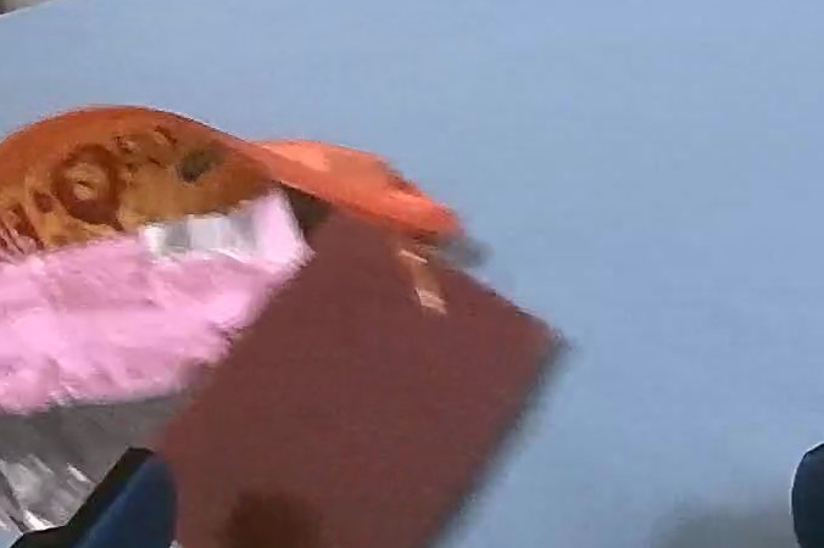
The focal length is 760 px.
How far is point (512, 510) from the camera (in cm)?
14.6
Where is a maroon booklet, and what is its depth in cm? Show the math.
Pixel: (357, 412)
Endpoints: (233, 346), (456, 507)
Size in the image = sqrt((456 - 233)^2 + (507 - 346)^2) = 275 px
Physical size ≈ 5.5 cm
Distance = focal length * physical size / size in the image = 760 * 5.5 / 275 = 15.2 cm
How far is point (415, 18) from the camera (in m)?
0.26
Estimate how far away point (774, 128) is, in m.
0.21
